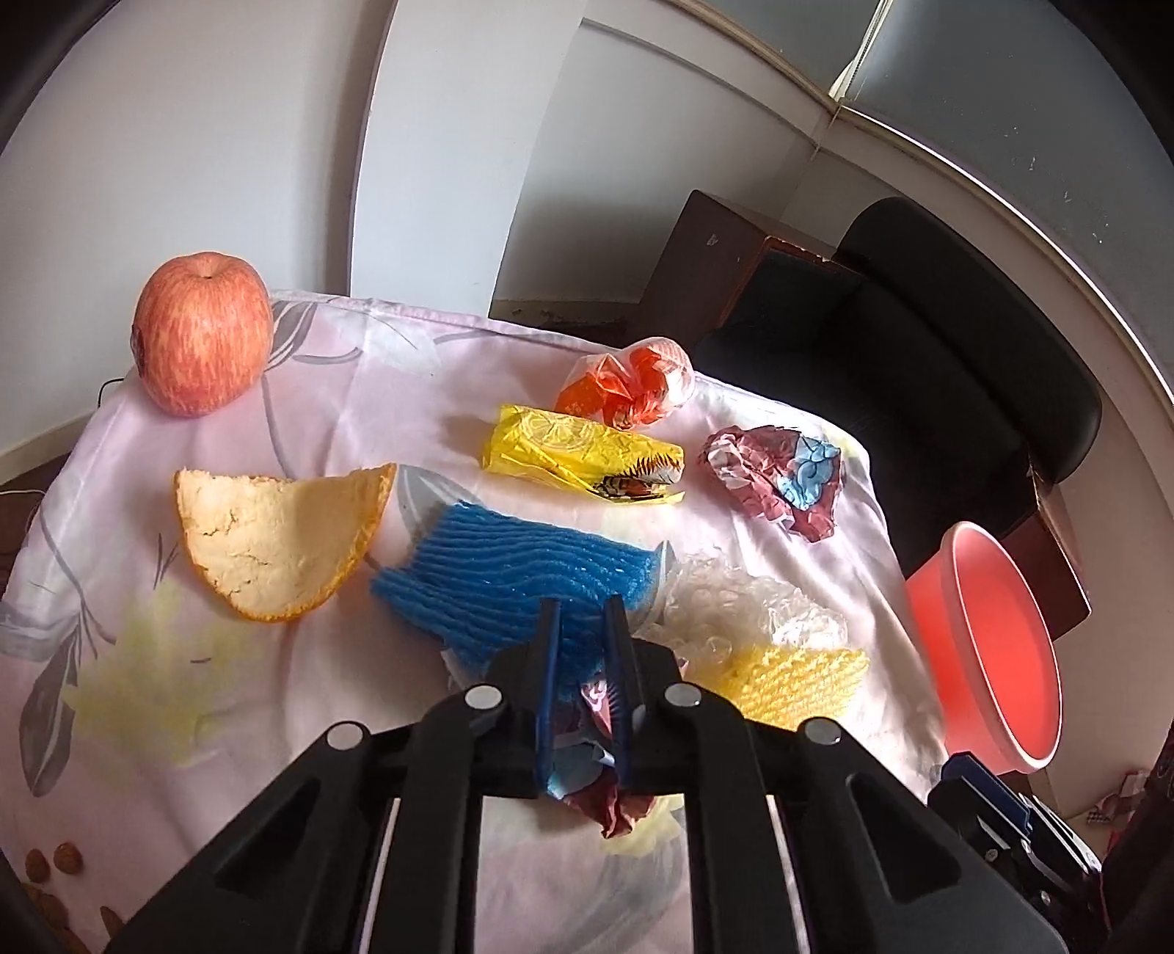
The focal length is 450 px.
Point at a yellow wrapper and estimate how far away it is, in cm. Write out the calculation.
Location: (552, 448)
Edges: (492, 434), (678, 479)
Apparent span = √((678 - 492)² + (479 - 434)²) = 191 px
Physical span ≈ 8.8 cm
Depth = focal length · physical span / apparent span = 450 · 8.8 / 191 = 20.7 cm
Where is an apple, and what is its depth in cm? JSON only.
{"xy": [218, 343], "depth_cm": 14.4}
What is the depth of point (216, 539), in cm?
12.5
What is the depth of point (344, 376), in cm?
21.1
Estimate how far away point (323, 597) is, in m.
0.13
